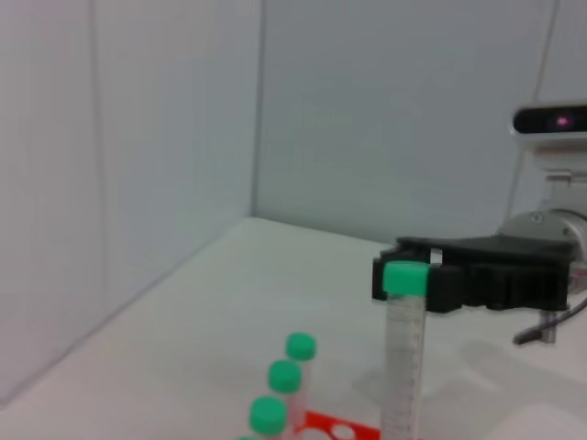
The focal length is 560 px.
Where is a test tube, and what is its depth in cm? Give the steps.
Position in the image: (268, 416)
Edges: (249, 418), (285, 418)
Span in the image = 285 - 249 = 36 px
True span: about 2.0 cm
Depth = focal length * true span / span in the image = 560 * 2.0 / 36 = 31.1 cm
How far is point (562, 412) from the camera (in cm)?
53.3
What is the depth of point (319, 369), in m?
0.56
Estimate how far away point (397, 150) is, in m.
0.81
